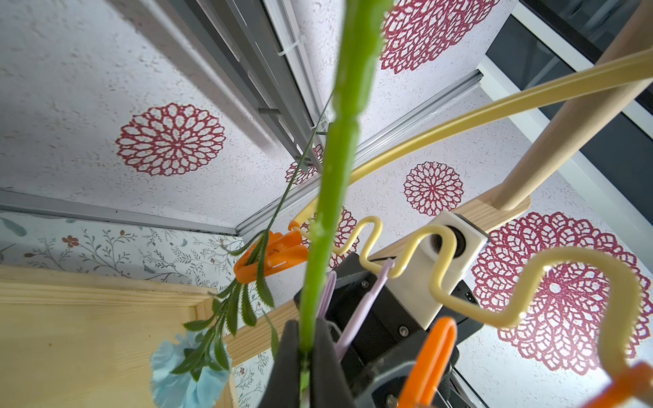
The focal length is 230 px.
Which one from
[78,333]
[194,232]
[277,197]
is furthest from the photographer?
[277,197]

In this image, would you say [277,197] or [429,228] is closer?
[429,228]

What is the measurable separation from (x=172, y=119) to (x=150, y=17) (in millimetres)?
134

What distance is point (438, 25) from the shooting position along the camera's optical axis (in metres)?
0.462

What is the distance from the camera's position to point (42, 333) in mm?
251

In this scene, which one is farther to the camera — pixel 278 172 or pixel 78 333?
pixel 278 172

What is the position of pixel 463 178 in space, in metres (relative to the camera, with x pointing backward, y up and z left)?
(-0.712, 0.070, -0.477)

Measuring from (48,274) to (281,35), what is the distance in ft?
1.207

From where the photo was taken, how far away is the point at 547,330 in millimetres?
583

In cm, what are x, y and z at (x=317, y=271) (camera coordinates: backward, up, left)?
(-7.1, -2.0, -0.2)

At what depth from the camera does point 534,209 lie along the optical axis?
639 mm

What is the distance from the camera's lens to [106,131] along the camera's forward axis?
0.315 m

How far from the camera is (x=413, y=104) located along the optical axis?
70.7cm

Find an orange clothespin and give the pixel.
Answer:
[271, 254]

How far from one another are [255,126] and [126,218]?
0.971ft

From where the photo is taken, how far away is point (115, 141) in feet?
1.096

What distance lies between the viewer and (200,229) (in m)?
0.627

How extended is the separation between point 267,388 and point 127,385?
1.228 feet

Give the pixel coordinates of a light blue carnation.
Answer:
[185,378]
